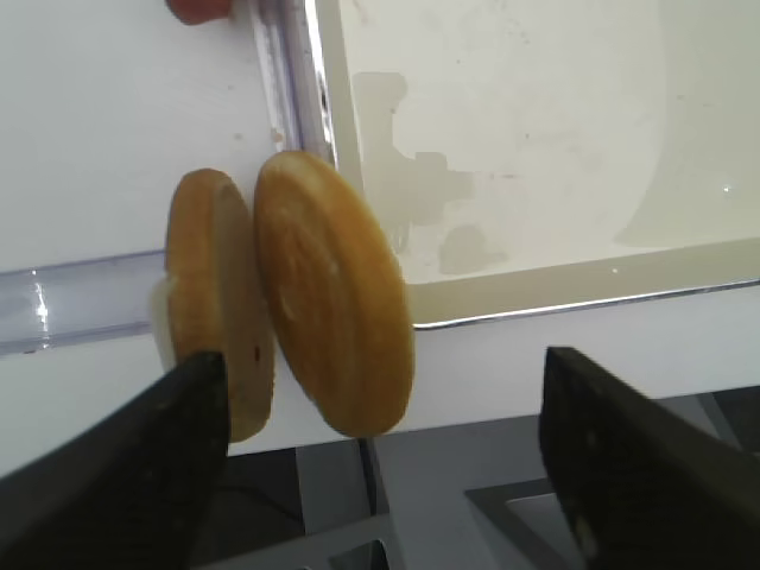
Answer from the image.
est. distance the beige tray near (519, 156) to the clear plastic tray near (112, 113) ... 16.0 centimeters
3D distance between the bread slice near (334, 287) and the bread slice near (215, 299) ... 3.3 centimeters
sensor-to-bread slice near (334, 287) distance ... 16.7 centimeters
